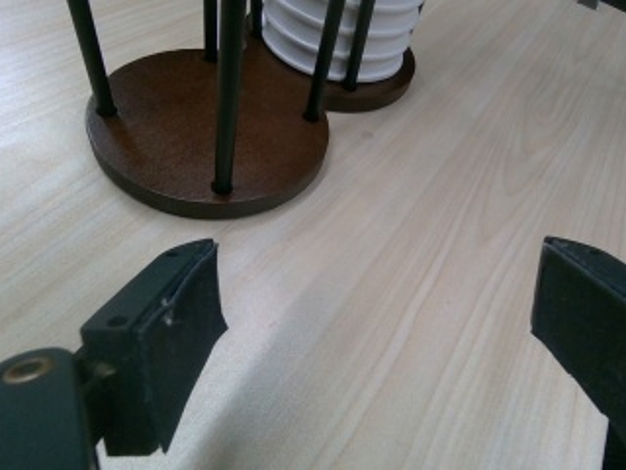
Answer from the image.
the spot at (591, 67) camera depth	340 millimeters
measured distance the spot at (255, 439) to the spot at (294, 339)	35 millimeters
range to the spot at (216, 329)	105 millimeters
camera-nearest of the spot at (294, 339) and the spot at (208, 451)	The spot at (208, 451)
